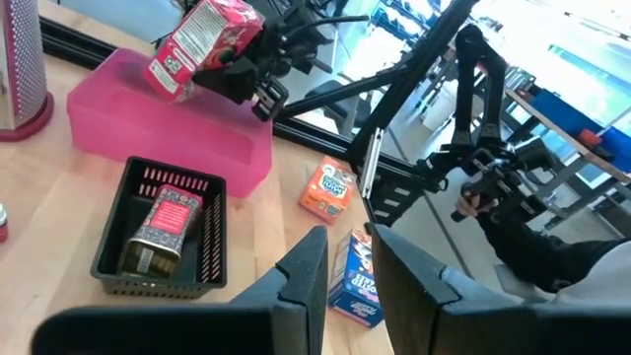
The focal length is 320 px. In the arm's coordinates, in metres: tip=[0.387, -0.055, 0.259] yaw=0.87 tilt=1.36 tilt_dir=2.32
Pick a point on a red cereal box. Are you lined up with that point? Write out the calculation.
Red cereal box: pixel (202, 44)
Going straight down, the gripper lands: below the picture
Error right in the picture: about -0.118 m
Error up in the picture: about 0.260 m
Picture right, in the arm's axes = (cos(yaw), sin(yaw)) = (cos(0.87), sin(0.87)) = (0.645, 0.764)
Picture up, in the arm's axes = (-sin(yaw), cos(yaw)) = (-0.764, 0.645)
Move = error right * picture right + error up * picture up = -0.118 * (0.645, 0.764) + 0.260 * (-0.764, 0.645) = (-0.275, 0.078) m
New position = tip + move = (0.387, -0.055) + (-0.275, 0.078) = (0.112, 0.023) m
Distance to move = sqrt((-0.275)^2 + 0.078^2) = 0.286 m
Lined up (within 0.02 m)? 0.286 >= 0.02, so no
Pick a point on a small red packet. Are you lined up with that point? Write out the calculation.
Small red packet: pixel (162, 229)
Going straight down, the gripper lands: below the picture
Error right in the picture: about -0.078 m
Error up in the picture: about 0.139 m
Picture right, in the arm's axes = (cos(yaw), sin(yaw)) = (cos(0.87), sin(0.87)) = (0.645, 0.764)
Picture up, in the arm's axes = (-sin(yaw), cos(yaw)) = (-0.764, 0.645)
Move = error right * picture right + error up * picture up = -0.078 * (0.645, 0.764) + 0.139 * (-0.764, 0.645) = (-0.157, 0.030) m
New position = tip + move = (0.387, -0.055) + (-0.157, 0.030) = (0.230, -0.025) m
Distance to move = sqrt((-0.157)^2 + 0.030^2) = 0.160 m
Lined up (within 0.02 m)? 0.160 >= 0.02, so no
